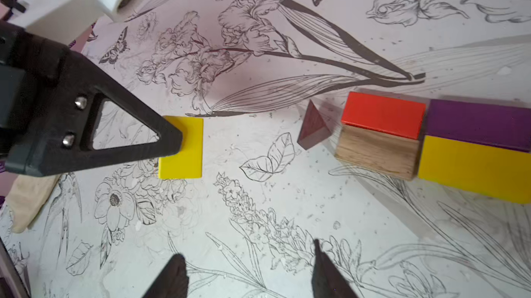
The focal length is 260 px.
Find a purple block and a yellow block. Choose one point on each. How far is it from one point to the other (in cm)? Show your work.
Purple block: pixel (492, 125), depth: about 18.5 cm
Yellow block: pixel (492, 171), depth: about 17.6 cm
Gap in the image plane: about 3.0 cm
Depth gap = 18.5 - 17.6 = 0.9 cm
Total distance = sqrt(gap in the image plane^2 + depth gap^2) = sqrt(3.0^2 + 0.9^2) = 3.1 cm
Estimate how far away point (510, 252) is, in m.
0.17
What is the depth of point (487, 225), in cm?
18.1
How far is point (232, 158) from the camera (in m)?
0.30
